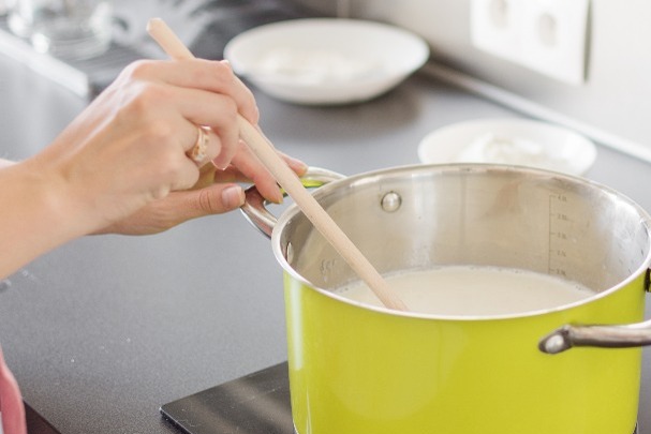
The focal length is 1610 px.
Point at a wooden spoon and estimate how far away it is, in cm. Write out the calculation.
Position in the image: (291, 181)
Opposite edges: (151, 20), (402, 310)
Size in pixels = sqrt((402 - 151)**2 + (310 - 20)**2) = 384 px
True size ~ 22.8 cm
Distance from the camera = focal length * true size / size in pixels = 1610 * 22.8 / 384 = 95.6 cm
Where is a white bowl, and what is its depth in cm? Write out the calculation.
Position in the image: (325, 59)
Opposite edges: (226, 59), (426, 59)
Size in pixels = 426 - 226 = 200 px
True size ~ 20.0 cm
Distance from the camera = focal length * true size / size in pixels = 1610 * 20.0 / 200 = 161.0 cm
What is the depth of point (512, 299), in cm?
107.4
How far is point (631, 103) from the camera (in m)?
1.430
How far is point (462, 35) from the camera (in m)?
1.616
